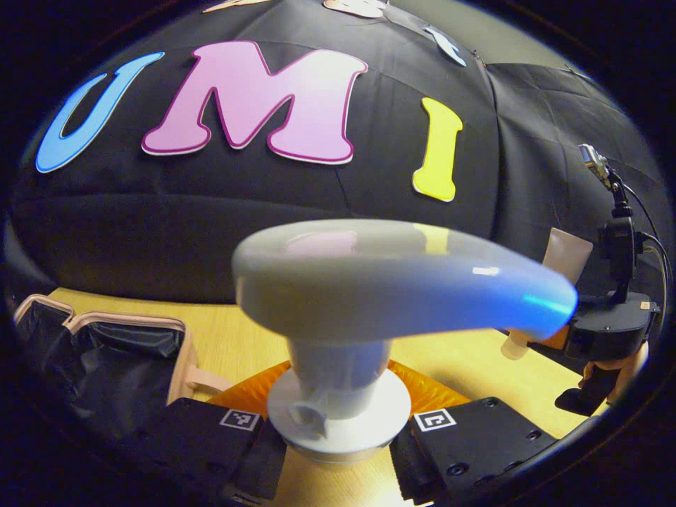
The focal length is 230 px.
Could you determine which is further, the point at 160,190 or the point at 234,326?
the point at 234,326

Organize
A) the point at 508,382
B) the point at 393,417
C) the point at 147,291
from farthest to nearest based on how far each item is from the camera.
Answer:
1. the point at 147,291
2. the point at 508,382
3. the point at 393,417

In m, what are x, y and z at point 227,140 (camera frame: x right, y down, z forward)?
(-0.171, -0.200, 0.279)

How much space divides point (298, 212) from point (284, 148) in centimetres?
12.7

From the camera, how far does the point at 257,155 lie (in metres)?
0.313

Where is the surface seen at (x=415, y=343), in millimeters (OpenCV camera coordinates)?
(146, 192, 373)

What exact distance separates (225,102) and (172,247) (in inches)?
11.57

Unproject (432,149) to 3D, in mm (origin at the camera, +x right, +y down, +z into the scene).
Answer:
(214, -271, 434)

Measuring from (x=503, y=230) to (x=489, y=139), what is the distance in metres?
0.348

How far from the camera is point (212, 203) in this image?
316 millimetres

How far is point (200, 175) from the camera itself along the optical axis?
0.950 ft

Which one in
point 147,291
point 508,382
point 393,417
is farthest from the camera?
point 147,291

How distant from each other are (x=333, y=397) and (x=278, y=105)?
1.340ft

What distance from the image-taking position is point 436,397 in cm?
7.5

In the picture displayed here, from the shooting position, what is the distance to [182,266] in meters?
0.348

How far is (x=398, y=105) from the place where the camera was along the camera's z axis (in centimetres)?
36.5

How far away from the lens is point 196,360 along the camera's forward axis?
235 mm

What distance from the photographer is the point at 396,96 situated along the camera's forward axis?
1.167 feet

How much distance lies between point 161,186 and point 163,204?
0.113ft

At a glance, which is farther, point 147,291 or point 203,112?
point 147,291

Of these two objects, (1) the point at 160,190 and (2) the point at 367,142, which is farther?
(2) the point at 367,142

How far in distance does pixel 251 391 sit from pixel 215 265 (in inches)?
13.56

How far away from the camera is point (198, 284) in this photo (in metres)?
0.377
